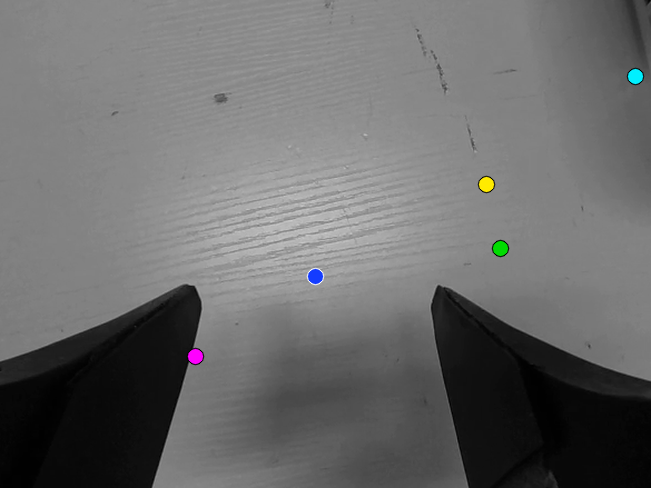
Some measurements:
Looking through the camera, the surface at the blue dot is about 21.2 centimetres away.
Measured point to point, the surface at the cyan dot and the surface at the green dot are 10.9 centimetres apart.
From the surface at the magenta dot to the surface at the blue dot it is 7.0 centimetres.
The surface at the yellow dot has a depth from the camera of 21.1 centimetres.
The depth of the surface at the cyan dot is 21.1 centimetres.
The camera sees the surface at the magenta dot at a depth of 21.2 centimetres.
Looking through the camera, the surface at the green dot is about 20.8 centimetres away.
